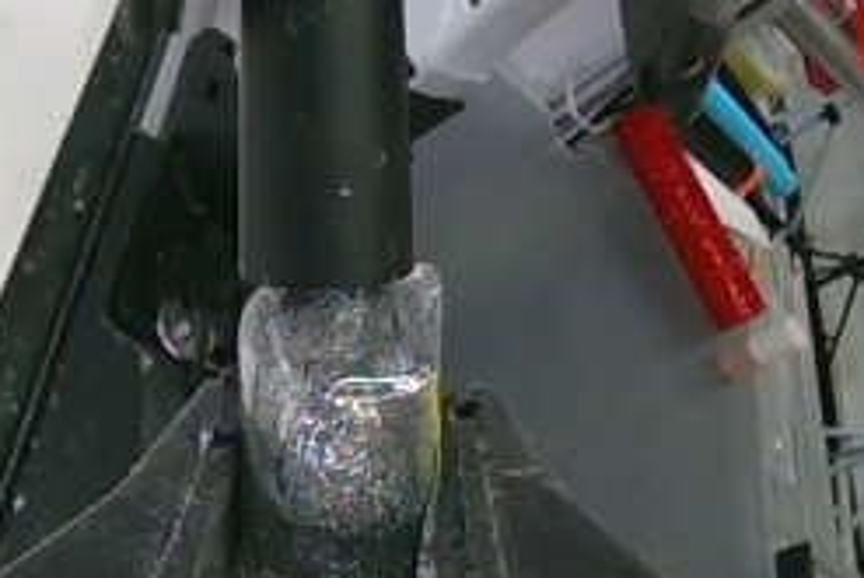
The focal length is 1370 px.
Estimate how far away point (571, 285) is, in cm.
87.1
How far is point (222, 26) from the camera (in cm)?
72.7
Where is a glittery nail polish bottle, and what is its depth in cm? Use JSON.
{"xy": [334, 506], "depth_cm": 11.0}
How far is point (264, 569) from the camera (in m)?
0.11
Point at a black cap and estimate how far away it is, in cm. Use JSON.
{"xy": [327, 89], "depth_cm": 11.9}
